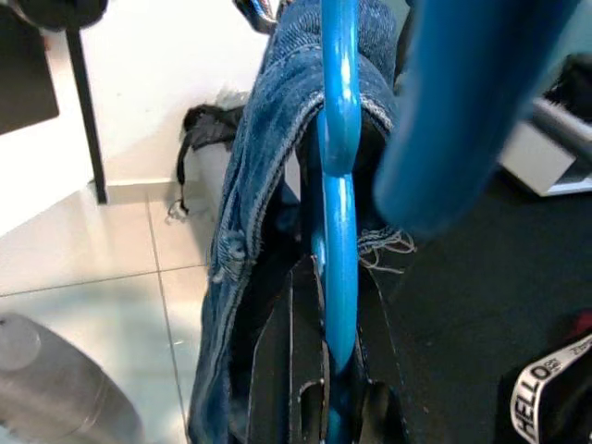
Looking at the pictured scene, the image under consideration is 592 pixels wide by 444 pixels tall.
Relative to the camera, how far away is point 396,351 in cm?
7.0

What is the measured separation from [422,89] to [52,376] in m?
0.46

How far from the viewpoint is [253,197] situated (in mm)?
112

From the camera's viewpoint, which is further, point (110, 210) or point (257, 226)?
point (110, 210)

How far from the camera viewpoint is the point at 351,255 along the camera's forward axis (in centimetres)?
7.5

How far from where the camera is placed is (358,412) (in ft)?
0.22

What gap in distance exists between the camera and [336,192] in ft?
0.26

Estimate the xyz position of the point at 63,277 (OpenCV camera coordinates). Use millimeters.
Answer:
(-623, 161, 1001)

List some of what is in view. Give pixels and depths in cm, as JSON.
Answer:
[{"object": "blue bar", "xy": [335, 231], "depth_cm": 7.6}]

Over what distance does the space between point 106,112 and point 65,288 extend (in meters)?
0.47

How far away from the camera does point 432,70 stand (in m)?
0.08

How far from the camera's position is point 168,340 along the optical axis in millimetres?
947

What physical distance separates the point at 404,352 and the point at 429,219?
1.18 inches

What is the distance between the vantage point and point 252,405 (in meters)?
0.07

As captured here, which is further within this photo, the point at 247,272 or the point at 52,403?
the point at 52,403

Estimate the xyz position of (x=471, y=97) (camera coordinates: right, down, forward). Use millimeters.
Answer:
(34, -23, 72)

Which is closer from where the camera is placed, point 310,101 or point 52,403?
point 310,101

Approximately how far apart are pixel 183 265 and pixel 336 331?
1.11 metres
